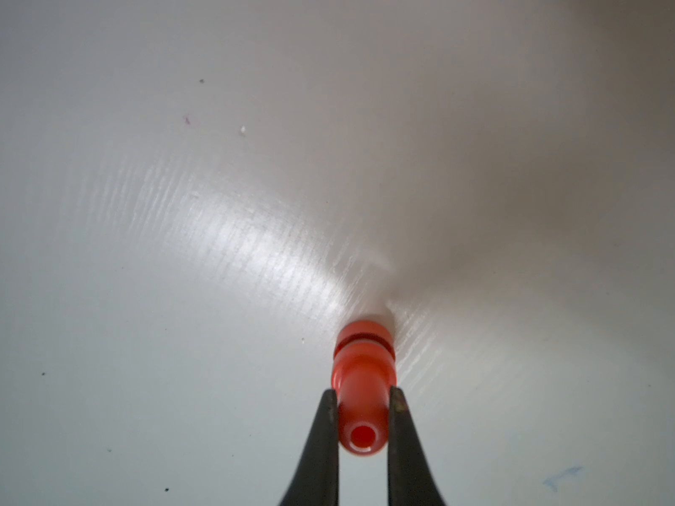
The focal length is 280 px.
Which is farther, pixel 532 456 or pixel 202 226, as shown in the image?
pixel 532 456

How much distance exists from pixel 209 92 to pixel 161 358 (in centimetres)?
10.5

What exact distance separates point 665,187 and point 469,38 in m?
0.088

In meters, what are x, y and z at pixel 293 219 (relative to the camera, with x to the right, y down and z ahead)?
(-0.015, -0.011, 0.104)

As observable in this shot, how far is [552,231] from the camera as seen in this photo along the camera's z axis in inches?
3.95

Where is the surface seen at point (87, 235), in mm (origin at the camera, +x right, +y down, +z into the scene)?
(-90, -6, 111)

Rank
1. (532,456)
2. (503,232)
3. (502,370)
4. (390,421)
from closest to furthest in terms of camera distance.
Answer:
(390,421) < (503,232) < (502,370) < (532,456)

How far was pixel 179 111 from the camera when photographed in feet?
0.302

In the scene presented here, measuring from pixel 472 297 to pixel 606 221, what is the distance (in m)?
0.055

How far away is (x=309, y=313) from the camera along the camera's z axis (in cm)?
11.9

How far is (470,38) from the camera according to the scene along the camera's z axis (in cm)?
8.0

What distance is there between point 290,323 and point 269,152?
2.54 inches

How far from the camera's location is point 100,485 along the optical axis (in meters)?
0.169

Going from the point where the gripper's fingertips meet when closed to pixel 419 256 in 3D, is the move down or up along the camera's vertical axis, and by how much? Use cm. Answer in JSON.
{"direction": "up", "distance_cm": 4.8}

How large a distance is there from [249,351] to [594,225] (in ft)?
0.480

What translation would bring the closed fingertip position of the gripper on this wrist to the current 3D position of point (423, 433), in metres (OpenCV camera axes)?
(0.036, 0.038, 0.049)

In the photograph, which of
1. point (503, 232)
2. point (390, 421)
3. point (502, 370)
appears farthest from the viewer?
point (502, 370)

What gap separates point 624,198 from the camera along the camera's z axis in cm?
9.4

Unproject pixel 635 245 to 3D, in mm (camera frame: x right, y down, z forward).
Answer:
(116, -3, 100)

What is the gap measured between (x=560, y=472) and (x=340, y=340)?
0.154m

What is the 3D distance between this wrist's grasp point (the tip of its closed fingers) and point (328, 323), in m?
0.036

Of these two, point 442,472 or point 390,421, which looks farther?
point 442,472

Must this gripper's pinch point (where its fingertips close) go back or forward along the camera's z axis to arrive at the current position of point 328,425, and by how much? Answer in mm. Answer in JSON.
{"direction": "back", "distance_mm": 20}

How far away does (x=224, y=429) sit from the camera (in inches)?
5.84

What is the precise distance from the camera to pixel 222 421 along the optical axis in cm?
14.6

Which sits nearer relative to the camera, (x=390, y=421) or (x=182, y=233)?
(x=390, y=421)

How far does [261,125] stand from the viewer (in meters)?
0.092
